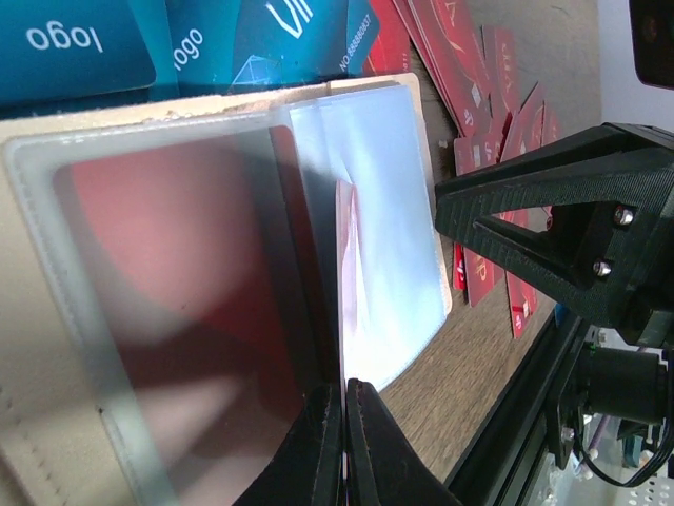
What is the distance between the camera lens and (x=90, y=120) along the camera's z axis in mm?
70

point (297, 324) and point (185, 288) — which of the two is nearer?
point (185, 288)

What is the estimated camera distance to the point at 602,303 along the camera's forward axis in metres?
0.156

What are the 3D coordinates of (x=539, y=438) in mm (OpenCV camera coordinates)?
(153, 139, 314)

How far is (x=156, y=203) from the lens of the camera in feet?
0.264

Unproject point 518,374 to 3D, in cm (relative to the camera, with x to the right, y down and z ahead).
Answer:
(14.4, 9.6, 33.3)

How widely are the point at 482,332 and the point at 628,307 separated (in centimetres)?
8.8

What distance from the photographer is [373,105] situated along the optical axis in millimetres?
132

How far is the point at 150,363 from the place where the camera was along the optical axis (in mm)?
81

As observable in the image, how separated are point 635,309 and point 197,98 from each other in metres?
0.161

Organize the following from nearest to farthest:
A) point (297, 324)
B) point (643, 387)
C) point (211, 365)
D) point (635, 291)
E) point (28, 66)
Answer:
point (28, 66)
point (211, 365)
point (297, 324)
point (635, 291)
point (643, 387)

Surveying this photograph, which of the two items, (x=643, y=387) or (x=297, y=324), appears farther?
(x=643, y=387)

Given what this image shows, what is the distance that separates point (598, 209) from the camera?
15.3 centimetres

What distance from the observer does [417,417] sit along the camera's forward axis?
0.178 m

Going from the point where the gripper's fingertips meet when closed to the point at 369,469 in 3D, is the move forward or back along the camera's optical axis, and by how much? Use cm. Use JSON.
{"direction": "back", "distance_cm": 3.8}

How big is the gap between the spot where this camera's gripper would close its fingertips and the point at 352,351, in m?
0.028

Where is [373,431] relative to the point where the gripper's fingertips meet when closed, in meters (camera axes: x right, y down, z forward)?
(0.005, -0.006, -0.029)

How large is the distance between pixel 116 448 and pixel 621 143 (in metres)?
0.194

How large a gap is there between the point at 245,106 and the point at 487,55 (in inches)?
7.46

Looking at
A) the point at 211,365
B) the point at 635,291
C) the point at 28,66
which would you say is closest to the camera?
the point at 28,66

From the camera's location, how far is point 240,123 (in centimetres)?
9.6

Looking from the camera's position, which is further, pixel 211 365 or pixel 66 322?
pixel 211 365

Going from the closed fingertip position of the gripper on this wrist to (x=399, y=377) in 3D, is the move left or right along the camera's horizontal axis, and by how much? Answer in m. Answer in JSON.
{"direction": "right", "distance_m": 0.023}

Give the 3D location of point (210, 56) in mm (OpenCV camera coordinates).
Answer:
(-31, -47, 97)

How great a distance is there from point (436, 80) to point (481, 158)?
56 millimetres

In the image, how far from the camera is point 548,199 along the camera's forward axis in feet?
0.488
